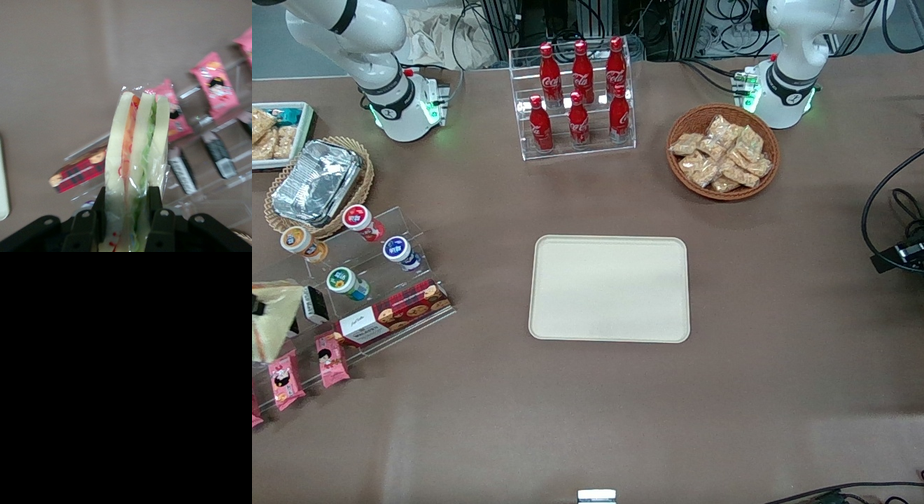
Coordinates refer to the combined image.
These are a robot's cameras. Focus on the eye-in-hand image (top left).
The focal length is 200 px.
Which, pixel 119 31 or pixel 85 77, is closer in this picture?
pixel 119 31

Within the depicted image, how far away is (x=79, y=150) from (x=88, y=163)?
132 mm

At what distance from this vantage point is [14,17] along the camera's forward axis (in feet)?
1.642

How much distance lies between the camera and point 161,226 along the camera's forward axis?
94 mm

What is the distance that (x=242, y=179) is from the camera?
1.524ft

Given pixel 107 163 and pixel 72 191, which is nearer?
pixel 107 163

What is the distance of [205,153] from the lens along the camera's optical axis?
45.6 cm

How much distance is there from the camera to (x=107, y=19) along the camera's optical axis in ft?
1.509

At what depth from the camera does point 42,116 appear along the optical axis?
53.5cm

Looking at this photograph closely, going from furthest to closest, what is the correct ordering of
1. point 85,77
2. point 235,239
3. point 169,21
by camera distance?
point 85,77 → point 169,21 → point 235,239

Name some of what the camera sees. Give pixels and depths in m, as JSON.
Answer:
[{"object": "sandwich", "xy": [136, 147], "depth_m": 0.150}]

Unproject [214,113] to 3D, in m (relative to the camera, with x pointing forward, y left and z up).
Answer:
(0.394, -0.180, 0.026)

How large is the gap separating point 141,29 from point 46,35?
0.226 metres

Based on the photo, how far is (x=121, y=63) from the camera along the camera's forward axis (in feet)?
1.548

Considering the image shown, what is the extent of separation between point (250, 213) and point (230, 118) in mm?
281

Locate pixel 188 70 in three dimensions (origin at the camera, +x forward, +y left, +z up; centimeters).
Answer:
(44.5, -14.1, 12.6)

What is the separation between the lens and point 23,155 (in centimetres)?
56.6

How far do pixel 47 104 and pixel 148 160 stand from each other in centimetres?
43.9
